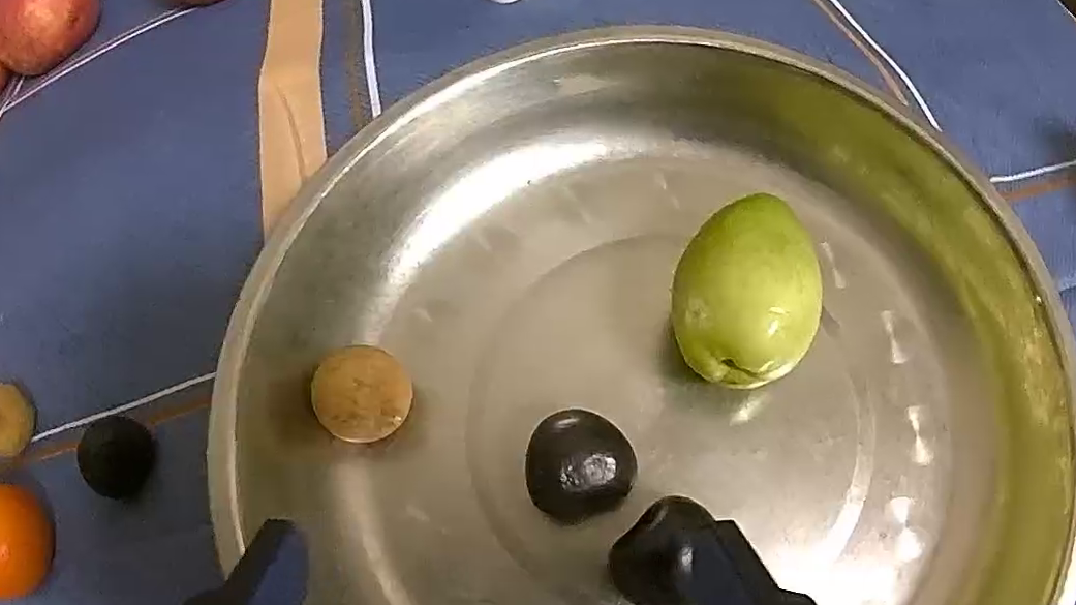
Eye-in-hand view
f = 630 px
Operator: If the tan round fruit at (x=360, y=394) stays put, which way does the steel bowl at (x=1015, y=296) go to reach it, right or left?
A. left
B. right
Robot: A
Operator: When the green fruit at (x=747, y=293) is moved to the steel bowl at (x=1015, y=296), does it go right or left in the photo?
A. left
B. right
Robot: B
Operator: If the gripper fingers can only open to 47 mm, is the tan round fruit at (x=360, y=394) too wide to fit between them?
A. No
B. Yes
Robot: A
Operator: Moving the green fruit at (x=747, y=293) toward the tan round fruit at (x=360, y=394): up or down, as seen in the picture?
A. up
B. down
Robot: B
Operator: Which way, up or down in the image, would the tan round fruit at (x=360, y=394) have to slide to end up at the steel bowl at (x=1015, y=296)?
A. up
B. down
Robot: A
